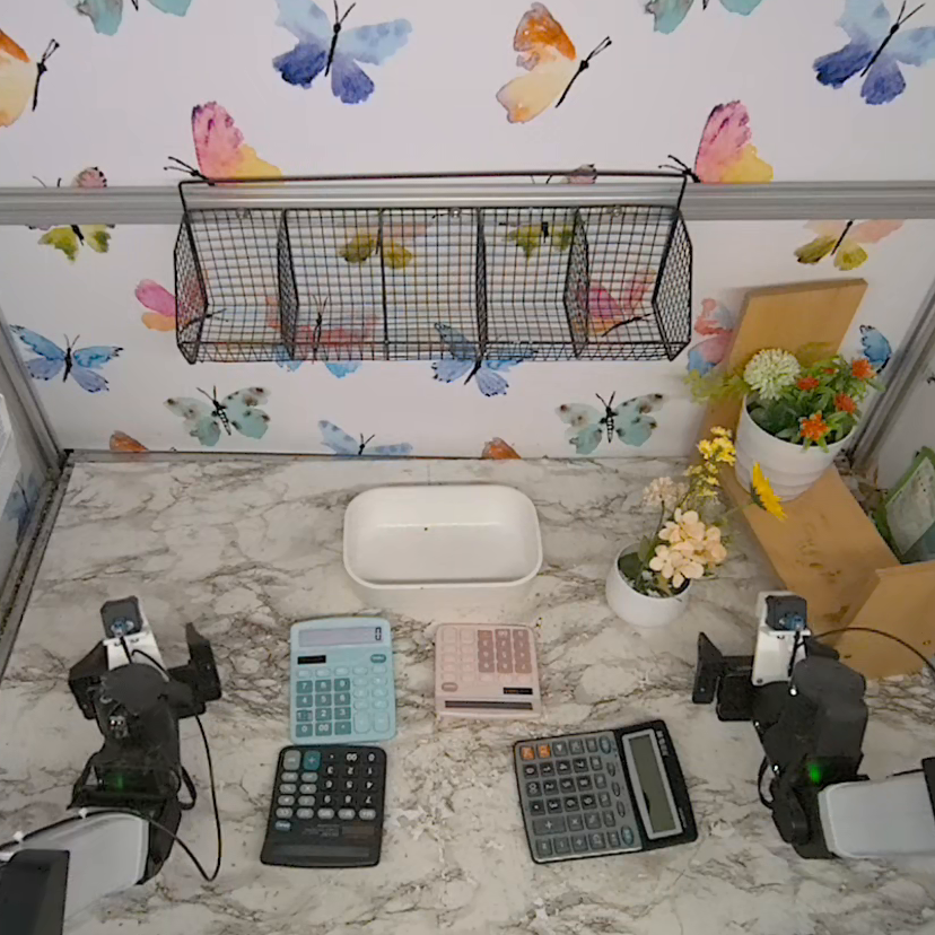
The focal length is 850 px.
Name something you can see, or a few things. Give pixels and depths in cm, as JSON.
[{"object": "black calculator dark keys", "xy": [323, 805], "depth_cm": 88.4}]
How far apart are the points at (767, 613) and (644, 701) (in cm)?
21.1
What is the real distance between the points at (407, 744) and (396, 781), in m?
0.044
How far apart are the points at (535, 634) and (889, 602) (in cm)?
38.2
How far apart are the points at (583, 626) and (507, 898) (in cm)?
34.5
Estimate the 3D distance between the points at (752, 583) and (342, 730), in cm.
55.8
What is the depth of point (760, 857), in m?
0.876
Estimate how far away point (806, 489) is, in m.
1.071
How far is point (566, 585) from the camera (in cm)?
109.6
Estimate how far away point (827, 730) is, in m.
0.707
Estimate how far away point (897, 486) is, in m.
1.186
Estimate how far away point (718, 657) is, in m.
0.856
